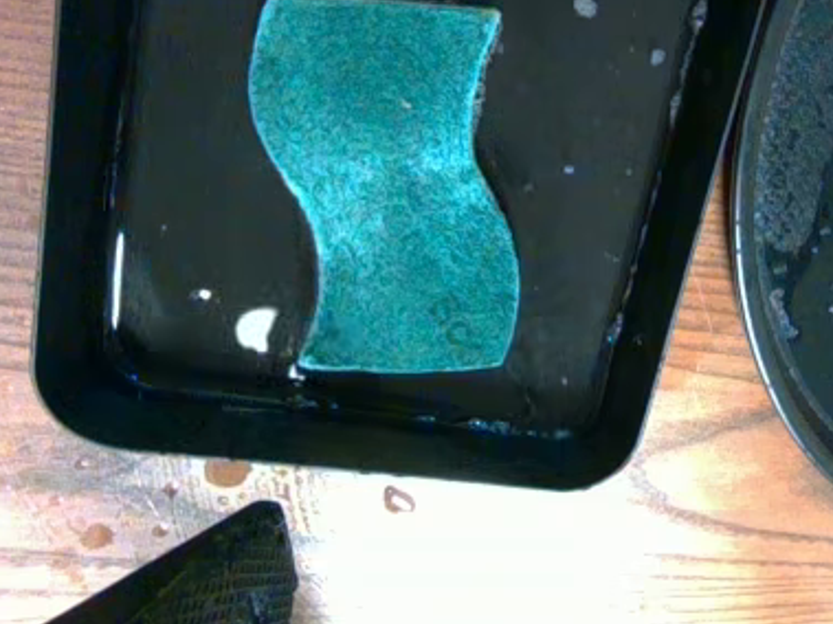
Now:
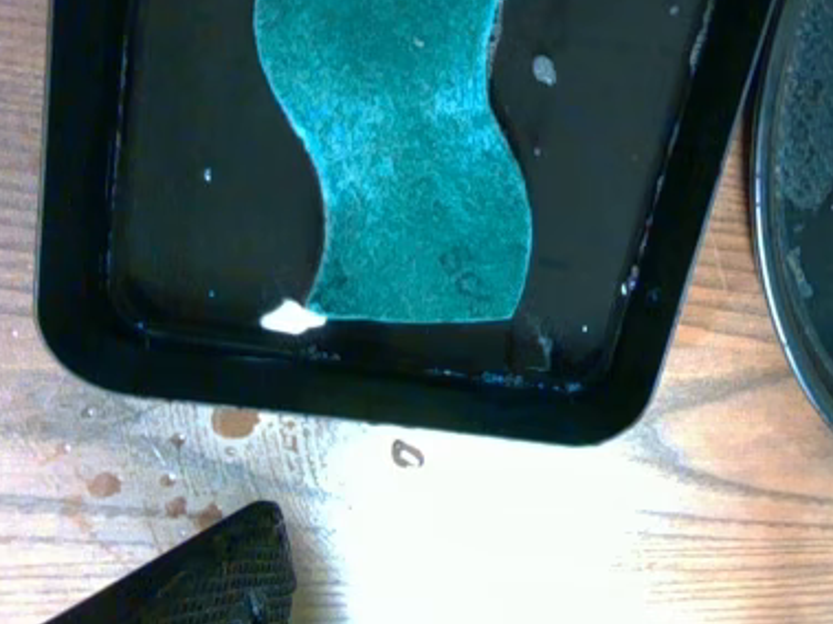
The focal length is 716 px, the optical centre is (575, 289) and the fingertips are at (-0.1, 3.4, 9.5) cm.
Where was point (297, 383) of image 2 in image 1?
[290, 432]
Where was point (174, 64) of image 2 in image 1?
[171, 126]
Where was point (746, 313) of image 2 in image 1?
[730, 354]
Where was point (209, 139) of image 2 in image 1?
[207, 195]
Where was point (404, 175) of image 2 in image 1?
[394, 230]
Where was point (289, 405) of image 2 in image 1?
[281, 454]
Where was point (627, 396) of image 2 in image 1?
[615, 439]
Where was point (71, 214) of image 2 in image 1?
[69, 271]
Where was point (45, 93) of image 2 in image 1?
[46, 154]
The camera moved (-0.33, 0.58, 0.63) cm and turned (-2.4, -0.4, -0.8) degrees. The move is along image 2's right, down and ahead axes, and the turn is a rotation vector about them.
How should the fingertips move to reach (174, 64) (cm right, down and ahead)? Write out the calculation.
Match in image 1: (171, 126)
Lens distortion: small
Corrected for the turn = (171, 126) rotated by (2.4, 0.4, 0.8) degrees = (176, 89)
Disparity in y = 89 - 64 = 25 px
Pixels from centre = 89 - 289 = -200 px
Depth = (focal length * move down - pixels from centre * move ahead) / disparity = (716 * 0.58 - (-200) * 0.63) / 25 = (415.28 - (-126)) / 25 = 541.28 / 25 = 21.7 cm
Right of the camera ~ -12.3 cm
Down from the camera ~ -6.9 cm
Offset = (right, down, depth) - fingertips = (-12.3, -6.9, 21.7) - (-0.1, 3.4, 9.5) = (-12.2, -10.3, 12.2) cm
Would closing now pinch that exact spot? no
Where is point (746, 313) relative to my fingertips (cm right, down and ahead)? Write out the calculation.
Match in image 1: (730, 354)
Lens distortion: small
Corrected for the turn = (730, 354) rotated by (2.4, 0.4, 0.8) degrees = (734, 326)
Disparity in y = 326 - 313 = 13 px
Pixels from centre = 326 - 289 = 37 px
Depth = (focal length * move down - pixels from centre * move ahead) / disparity = (716 * 0.58 - 37 * 0.63) / 13 = (415.28 - 23.31) / 13 = 391.97 / 13 = 30.2 cm
Right of the camera = (x - centre x) * depth / focal length = (746 - 575) * 30.2 / 716 = 7.2 cm
Down from the camera = (y - centre y) * depth / focal length = (313 - 289) * 30.2 / 716 = 1.0 cm
Offset = (right, down, depth) - fingertips = (7.2, 1.0, 30.2) - (-0.1, 3.4, 9.5) = (7.3, -2.4, 20.7) cm
Would closing now pinch that exact spot? no
